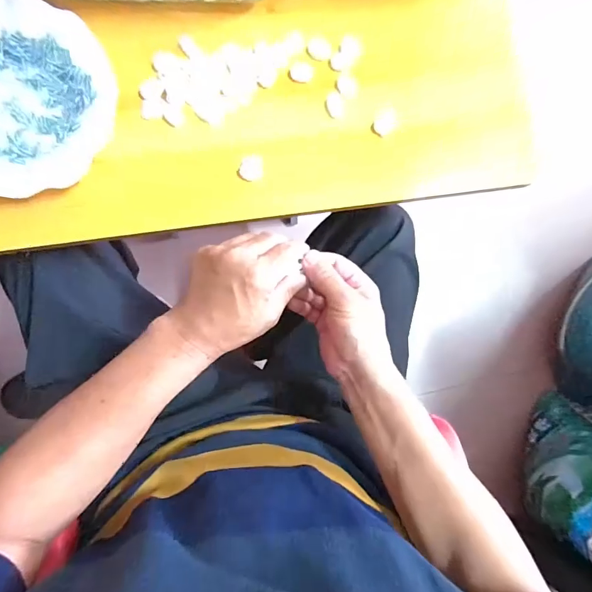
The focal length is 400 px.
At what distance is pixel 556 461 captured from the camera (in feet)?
2.695

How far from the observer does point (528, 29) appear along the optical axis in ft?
3.914

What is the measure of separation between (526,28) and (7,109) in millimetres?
1365

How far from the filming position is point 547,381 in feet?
3.353

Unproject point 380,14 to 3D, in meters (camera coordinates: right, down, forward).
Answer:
(0.087, -0.294, 0.434)

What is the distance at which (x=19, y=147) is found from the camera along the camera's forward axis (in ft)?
1.185

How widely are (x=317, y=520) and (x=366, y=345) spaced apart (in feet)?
0.486

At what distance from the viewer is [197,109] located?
0.403 m

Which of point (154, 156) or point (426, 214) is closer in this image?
point (154, 156)

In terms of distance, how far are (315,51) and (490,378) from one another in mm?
923

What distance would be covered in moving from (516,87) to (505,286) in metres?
0.726

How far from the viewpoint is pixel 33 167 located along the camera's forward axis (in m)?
0.361

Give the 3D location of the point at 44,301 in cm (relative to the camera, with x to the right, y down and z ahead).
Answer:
(-26.5, 0.7, 40.8)

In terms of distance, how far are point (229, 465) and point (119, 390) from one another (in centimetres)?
11.9

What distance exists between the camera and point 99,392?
12.63 inches

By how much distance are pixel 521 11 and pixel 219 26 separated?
1169mm

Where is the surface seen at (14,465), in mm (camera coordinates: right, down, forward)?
(-215, 130, 292)

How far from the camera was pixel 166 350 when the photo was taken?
1.067 ft

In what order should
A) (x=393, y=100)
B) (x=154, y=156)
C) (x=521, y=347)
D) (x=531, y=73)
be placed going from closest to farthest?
(x=154, y=156)
(x=393, y=100)
(x=521, y=347)
(x=531, y=73)

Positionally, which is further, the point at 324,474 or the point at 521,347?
the point at 521,347

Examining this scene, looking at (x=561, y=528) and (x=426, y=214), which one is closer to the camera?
(x=561, y=528)

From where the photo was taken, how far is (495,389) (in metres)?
1.057

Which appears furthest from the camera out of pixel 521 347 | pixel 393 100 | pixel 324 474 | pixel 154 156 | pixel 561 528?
pixel 521 347
